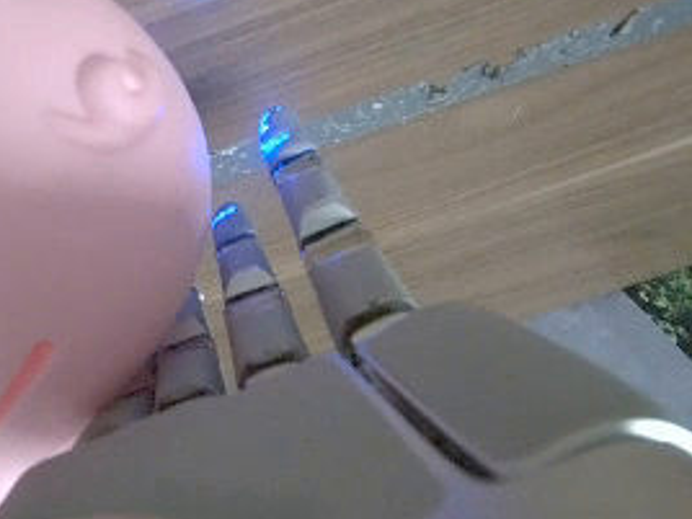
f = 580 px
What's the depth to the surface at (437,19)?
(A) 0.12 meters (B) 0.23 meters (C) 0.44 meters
(B) 0.23 meters
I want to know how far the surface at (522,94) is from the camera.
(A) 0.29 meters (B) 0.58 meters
(A) 0.29 meters
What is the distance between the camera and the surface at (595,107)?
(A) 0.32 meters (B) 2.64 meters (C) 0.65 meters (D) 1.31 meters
(A) 0.32 meters
